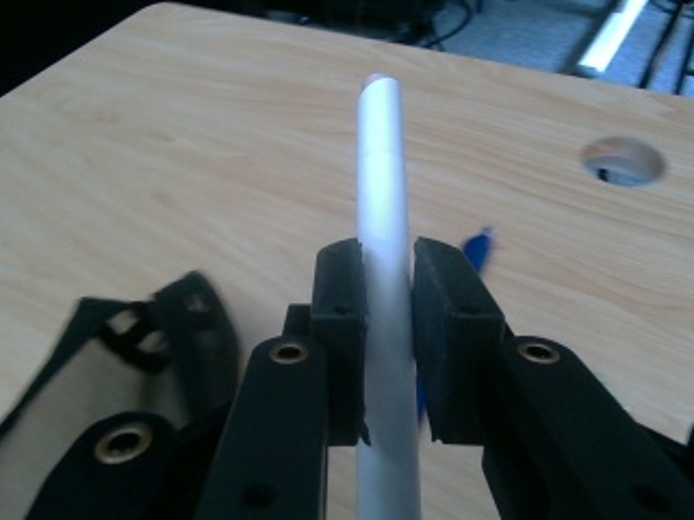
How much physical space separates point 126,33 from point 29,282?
0.36m

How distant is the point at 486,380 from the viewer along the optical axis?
0.246 ft

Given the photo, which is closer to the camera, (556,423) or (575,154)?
(556,423)

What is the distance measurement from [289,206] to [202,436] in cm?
26.1

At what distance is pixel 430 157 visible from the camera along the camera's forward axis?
33.4cm

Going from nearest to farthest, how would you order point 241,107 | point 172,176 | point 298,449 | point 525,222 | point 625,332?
point 298,449
point 625,332
point 525,222
point 172,176
point 241,107

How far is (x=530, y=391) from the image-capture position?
0.207ft

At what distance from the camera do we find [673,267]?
0.26 m

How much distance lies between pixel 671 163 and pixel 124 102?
44.2 cm

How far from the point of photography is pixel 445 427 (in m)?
0.08

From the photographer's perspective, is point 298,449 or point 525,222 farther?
point 525,222

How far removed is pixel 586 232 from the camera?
0.28 metres

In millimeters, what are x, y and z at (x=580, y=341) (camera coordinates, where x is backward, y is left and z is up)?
(-235, -116, -40)

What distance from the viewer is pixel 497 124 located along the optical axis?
0.35 m

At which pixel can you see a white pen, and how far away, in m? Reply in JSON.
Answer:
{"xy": [380, 185], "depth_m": 0.118}

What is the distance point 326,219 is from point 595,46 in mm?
1426

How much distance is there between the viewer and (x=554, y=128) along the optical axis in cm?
33.5

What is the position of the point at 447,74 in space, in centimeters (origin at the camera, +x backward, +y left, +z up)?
(-39.3, -8.4, 15.5)
